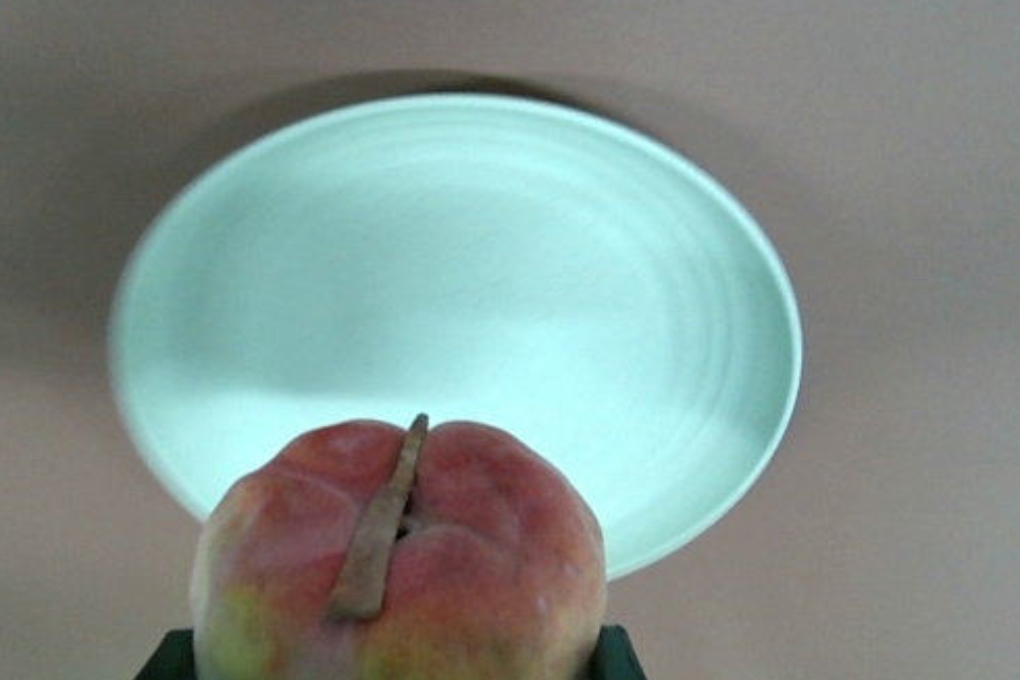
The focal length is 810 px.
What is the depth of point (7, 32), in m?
0.21
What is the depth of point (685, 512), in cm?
29.8
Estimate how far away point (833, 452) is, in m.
0.31
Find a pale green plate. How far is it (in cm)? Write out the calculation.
Position in the image: (513, 265)
Endpoints: (123, 275), (799, 371)
Apparent size = sqrt((799 - 123)**2 + (371 - 275)**2) = 683 px
Physical size ~ 20.9 cm
Distance from the camera = focal length * physical size / apparent size = 810 * 20.9 / 683 = 24.8 cm
